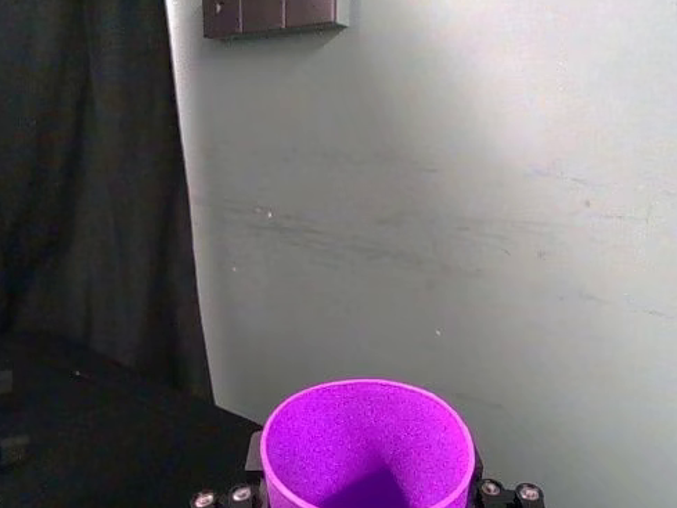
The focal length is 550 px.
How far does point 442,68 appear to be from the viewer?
28.16 inches

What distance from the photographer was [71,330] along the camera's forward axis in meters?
0.92

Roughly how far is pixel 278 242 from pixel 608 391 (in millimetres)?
531

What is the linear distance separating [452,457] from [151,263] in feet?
2.89

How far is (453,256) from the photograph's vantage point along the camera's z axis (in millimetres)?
755

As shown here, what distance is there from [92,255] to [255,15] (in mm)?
481

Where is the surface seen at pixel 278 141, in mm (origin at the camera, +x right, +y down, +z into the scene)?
(-97, -182, 882)

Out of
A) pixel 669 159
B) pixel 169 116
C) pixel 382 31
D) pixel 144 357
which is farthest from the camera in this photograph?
pixel 144 357

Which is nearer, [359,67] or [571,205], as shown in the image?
[571,205]

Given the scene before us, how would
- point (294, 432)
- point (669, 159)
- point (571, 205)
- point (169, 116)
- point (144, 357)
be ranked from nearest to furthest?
point (294, 432) < point (669, 159) < point (571, 205) < point (169, 116) < point (144, 357)

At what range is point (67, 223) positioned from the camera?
2.909 feet

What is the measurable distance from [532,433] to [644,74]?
0.47 m

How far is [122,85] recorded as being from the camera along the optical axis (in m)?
0.89

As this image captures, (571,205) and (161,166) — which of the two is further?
(161,166)

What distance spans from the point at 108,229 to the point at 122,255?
0.05 meters

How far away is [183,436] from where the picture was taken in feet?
1.92

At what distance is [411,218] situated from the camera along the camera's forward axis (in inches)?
30.65

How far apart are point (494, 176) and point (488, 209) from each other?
44 mm

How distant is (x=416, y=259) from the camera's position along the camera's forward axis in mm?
788

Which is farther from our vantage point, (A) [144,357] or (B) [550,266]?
(A) [144,357]

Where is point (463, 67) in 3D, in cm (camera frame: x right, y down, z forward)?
(15.9, -24.0, 70.0)

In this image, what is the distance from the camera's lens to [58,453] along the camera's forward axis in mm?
550

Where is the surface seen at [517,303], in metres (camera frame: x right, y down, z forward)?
(0.233, 0.065, 0.719)
